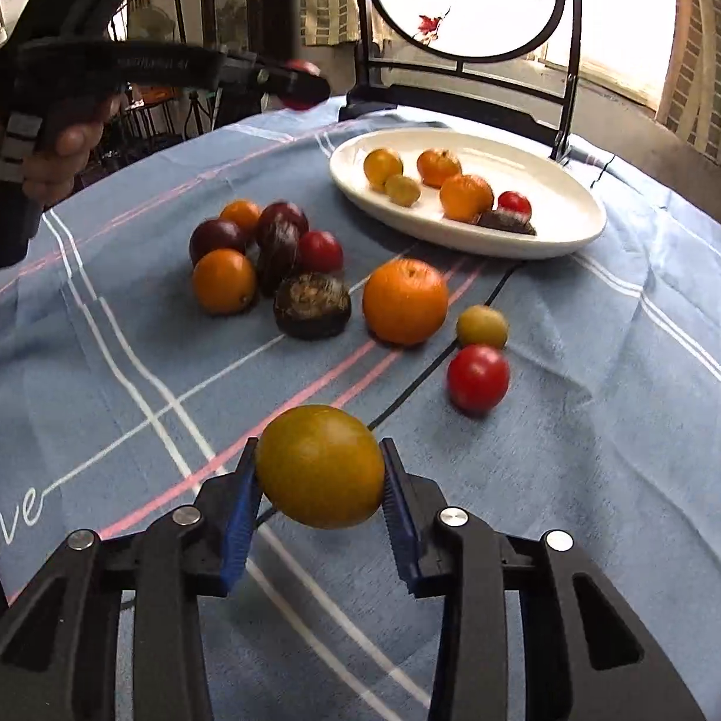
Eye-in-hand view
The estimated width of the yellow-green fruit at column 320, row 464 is 1.4 in.
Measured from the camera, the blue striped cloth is 6.5 in away.
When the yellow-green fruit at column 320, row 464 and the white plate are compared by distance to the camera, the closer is the yellow-green fruit.
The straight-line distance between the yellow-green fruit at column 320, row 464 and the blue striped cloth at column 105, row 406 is 5.4 in.
